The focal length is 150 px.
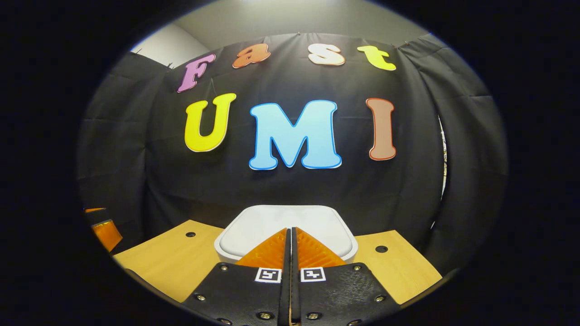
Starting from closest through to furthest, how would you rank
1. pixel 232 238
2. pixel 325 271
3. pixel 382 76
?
pixel 325 271, pixel 232 238, pixel 382 76

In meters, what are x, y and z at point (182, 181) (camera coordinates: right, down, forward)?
(-0.558, 0.085, 0.587)

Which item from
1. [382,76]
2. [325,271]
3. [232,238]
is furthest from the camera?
[382,76]

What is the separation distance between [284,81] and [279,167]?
39.6cm

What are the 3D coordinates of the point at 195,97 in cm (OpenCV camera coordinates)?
(-49.4, -41.0, 54.1)

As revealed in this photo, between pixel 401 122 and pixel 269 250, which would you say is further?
pixel 401 122

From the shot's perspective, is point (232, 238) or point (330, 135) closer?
point (232, 238)

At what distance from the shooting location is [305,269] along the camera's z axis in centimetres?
6.6

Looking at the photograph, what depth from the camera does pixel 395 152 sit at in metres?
0.495

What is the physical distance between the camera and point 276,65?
495 mm

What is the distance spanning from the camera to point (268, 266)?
7.7cm

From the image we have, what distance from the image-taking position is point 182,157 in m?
0.567

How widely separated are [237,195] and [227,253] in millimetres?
450

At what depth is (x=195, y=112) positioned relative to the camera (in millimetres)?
537

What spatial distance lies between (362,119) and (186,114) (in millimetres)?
806

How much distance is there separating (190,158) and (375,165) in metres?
0.816

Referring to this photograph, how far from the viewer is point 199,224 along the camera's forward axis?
0.633 m

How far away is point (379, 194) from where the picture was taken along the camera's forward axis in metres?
0.527

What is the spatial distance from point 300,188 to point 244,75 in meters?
0.622

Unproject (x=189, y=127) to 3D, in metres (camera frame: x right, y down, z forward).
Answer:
(-0.486, -0.215, 0.541)

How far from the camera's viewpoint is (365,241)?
0.519 m

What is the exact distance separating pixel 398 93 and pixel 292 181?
66.6 cm
